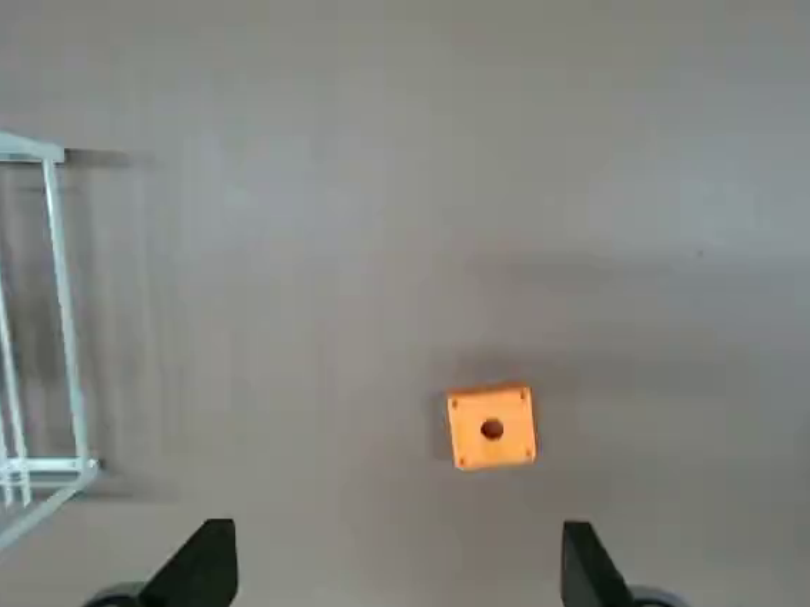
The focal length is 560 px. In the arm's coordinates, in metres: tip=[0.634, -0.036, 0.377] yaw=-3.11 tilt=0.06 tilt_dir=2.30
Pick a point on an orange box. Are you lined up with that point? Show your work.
Orange box: at (491, 419)
Going straight down, the gripper lands at: (413, 333)
Gap right in the picture ~ 0.073 m
Gap up in the picture ~ -0.078 m
Picture right, in the arm's axes = (cos(yaw), sin(yaw)) = (cos(-3.11), sin(-3.11)) = (-1.000, -0.032)
Picture up, in the arm's axes = (-sin(yaw), cos(yaw)) = (0.032, -1.000)
Move = gap right * picture right + gap up * picture up = 0.073 * (-1.000, -0.032) + (-0.078) * (0.032, -1.000) = (-0.075, 0.076) m
Target = tip + move = (0.634, -0.036) + (-0.075, 0.076) = (0.559, 0.040) m
Distance to move = sqrt((-0.075)**2 + 0.076**2) = 0.107 m
Lined up (within 0.02 m)? 0.107 >= 0.02, so no
